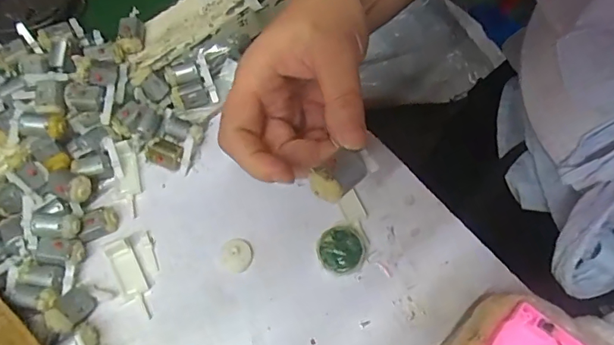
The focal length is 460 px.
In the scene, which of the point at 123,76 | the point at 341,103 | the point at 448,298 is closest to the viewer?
the point at 341,103

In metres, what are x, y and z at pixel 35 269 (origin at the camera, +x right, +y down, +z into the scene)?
(-0.185, 0.066, 0.316)

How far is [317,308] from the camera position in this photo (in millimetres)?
326

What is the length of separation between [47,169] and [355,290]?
237 mm

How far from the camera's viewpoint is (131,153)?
0.360m

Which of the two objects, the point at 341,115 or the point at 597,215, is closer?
the point at 341,115

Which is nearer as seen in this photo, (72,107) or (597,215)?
(597,215)

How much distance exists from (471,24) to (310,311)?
668 mm

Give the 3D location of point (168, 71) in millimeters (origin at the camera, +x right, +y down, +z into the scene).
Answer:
(-112, -81, 374)

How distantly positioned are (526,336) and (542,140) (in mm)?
128

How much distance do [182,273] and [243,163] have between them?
0.139 m

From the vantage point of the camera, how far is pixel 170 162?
35.6 centimetres

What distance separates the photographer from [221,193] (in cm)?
35.6

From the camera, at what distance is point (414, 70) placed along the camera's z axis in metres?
0.918

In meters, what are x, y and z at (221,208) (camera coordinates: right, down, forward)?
(-0.065, 0.027, 0.352)

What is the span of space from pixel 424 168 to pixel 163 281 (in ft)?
1.154

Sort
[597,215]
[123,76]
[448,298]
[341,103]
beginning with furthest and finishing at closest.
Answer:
[123,76] > [448,298] > [597,215] > [341,103]

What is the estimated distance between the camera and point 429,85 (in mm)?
954

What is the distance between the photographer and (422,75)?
3.063ft

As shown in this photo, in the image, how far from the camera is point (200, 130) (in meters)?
0.363

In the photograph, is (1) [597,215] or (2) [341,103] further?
(1) [597,215]

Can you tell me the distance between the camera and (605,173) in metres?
0.242

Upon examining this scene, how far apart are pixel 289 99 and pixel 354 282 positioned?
144 mm
